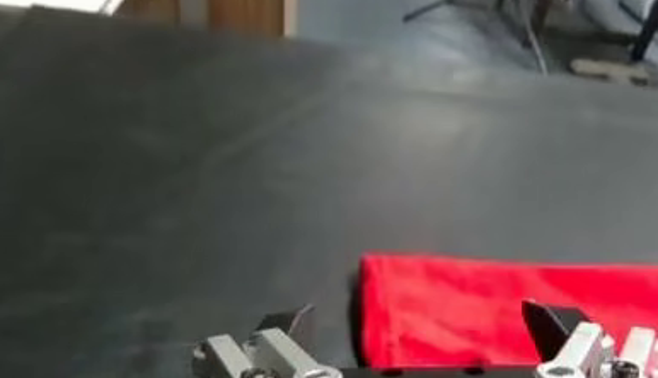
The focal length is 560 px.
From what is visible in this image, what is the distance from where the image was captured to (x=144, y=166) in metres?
0.304

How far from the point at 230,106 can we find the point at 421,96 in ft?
0.412

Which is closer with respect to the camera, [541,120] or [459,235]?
[459,235]

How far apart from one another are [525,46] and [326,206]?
2.089 m

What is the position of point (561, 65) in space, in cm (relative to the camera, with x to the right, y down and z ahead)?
(90.0, -47.9, 206.8)

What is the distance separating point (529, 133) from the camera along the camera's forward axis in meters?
0.358

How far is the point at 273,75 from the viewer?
1.238 feet

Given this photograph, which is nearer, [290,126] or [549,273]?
[549,273]

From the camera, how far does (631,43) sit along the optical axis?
223.2cm

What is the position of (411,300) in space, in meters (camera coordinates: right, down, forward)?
(0.037, 0.050, 0.249)

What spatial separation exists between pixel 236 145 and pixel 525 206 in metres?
0.167

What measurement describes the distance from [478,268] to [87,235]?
0.179 metres

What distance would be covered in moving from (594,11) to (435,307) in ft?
9.015

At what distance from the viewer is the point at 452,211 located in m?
0.298

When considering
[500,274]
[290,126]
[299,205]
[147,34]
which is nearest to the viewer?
[500,274]

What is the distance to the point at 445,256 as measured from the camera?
275mm

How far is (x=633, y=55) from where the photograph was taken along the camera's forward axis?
7.067 feet

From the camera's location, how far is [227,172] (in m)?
0.305

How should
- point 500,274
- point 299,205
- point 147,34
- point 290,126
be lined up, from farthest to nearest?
point 147,34 → point 290,126 → point 299,205 → point 500,274

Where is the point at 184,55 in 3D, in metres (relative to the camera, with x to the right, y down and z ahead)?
(-0.094, -0.089, 0.384)

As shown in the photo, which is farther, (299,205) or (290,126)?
(290,126)

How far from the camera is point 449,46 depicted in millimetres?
2097

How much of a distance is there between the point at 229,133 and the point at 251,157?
2.4 cm
